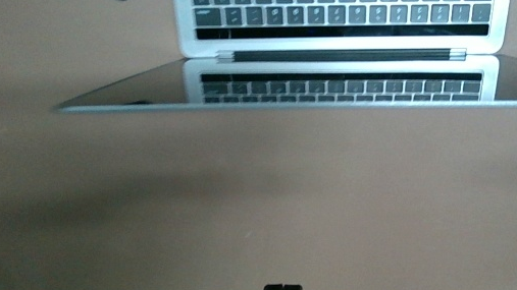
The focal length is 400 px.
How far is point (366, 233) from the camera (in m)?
0.452
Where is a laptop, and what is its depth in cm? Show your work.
Location: (360, 6)
Endpoints: (174, 8), (508, 8)
Size in the image = 508 - 174 = 334 px
Actual size ~ 30.1 cm
Distance from the camera = focal length * actual size / size in the image = 400 * 30.1 / 334 = 36.0 cm
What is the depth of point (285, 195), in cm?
43.6
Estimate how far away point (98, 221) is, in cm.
44.9
